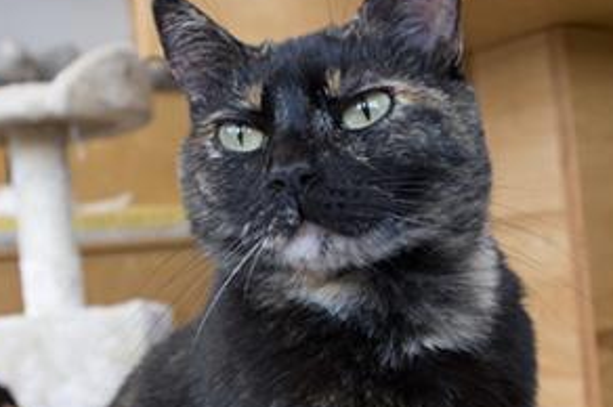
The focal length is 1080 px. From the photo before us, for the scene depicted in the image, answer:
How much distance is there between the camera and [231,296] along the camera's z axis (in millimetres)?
834

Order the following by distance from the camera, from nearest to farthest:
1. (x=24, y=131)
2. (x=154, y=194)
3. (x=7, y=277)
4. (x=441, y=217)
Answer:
1. (x=441, y=217)
2. (x=24, y=131)
3. (x=7, y=277)
4. (x=154, y=194)

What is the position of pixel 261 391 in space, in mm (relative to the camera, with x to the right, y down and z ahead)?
(-33, 137, 775)

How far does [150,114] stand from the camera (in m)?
2.37

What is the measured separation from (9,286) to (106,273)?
29 centimetres

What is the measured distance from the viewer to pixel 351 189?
2.46ft

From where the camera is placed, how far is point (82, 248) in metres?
3.30

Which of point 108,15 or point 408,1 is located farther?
point 108,15

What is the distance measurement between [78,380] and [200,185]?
1224 mm

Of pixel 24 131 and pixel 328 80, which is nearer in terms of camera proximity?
pixel 328 80

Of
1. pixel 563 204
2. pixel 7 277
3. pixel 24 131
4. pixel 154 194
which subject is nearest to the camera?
pixel 563 204

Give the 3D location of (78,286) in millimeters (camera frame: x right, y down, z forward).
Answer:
(-482, 175, 2265)

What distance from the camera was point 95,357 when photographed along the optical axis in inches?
79.2

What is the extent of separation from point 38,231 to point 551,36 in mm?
1176

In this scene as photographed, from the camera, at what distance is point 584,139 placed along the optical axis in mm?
1489

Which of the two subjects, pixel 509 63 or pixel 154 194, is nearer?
pixel 509 63

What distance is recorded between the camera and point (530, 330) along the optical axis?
2.87ft

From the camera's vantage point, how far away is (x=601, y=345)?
4.83ft

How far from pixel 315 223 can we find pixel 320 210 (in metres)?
0.01

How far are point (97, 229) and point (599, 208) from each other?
83.1 inches

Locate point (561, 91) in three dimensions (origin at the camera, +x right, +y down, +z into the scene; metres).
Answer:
(0.35, -0.15, 1.48)

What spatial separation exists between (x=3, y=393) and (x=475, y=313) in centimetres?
159

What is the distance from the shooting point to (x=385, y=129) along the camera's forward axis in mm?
796
